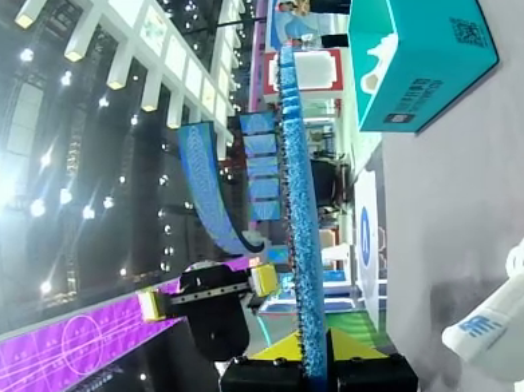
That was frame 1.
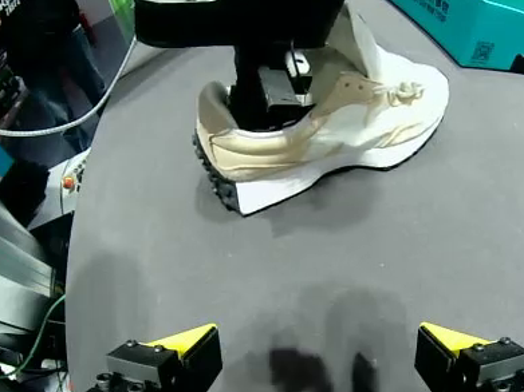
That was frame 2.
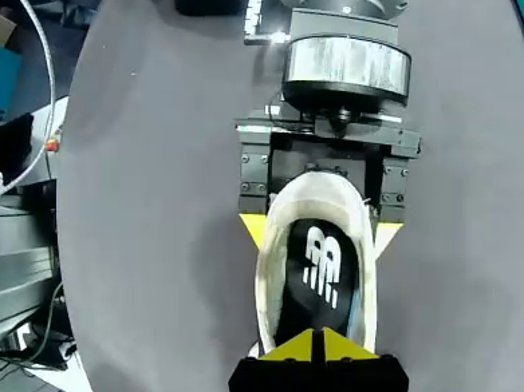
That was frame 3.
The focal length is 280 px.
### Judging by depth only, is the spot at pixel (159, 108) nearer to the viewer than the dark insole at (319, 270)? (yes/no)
no

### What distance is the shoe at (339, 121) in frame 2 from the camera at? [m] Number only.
0.22

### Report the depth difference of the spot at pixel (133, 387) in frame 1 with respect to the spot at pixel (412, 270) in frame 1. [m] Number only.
4.25

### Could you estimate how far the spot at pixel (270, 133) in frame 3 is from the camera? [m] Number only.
0.20

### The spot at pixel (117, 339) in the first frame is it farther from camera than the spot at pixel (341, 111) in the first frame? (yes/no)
no

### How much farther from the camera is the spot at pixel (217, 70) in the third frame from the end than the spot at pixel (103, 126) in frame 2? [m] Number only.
8.00

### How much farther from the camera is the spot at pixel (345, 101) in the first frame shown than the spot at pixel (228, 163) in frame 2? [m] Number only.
6.78

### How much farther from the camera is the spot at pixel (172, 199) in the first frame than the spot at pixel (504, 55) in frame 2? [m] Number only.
7.30

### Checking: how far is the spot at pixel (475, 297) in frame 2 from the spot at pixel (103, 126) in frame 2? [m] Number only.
0.56

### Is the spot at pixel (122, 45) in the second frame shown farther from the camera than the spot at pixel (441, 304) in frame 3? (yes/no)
yes

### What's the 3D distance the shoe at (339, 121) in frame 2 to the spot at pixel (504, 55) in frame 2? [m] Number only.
0.42

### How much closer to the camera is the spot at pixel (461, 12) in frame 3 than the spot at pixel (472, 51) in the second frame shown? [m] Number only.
0.10

